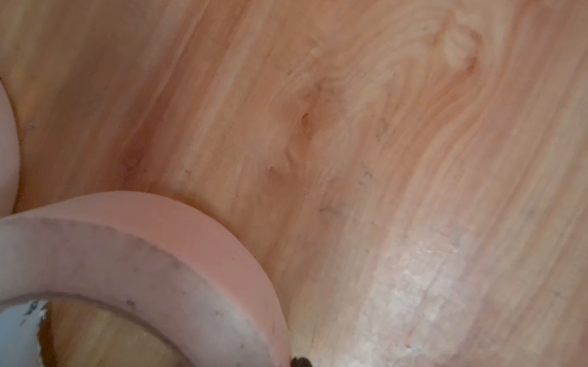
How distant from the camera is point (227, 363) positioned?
0.209 feet

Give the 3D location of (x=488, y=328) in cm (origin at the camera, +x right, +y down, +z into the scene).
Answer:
(7.3, 5.2, 12.6)

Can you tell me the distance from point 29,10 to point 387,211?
166 millimetres

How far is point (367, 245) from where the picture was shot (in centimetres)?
12.5

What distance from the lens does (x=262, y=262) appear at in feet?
0.400

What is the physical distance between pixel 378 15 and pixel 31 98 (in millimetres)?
144

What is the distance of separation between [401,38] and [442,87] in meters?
0.024

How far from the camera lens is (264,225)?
123 mm

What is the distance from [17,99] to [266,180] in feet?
0.356

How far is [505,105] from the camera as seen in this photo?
0.131m

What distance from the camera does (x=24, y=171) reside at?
0.118 m

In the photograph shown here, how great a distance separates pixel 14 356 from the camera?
95 mm

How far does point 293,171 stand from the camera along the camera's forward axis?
12.5cm

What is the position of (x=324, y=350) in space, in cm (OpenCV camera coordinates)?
(1.1, 6.1, 12.2)

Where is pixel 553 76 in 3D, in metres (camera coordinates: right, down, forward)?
(0.097, -0.037, 0.133)

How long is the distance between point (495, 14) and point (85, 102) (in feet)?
0.542

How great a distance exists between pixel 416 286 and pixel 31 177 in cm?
16.1

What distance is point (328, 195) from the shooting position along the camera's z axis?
125 millimetres
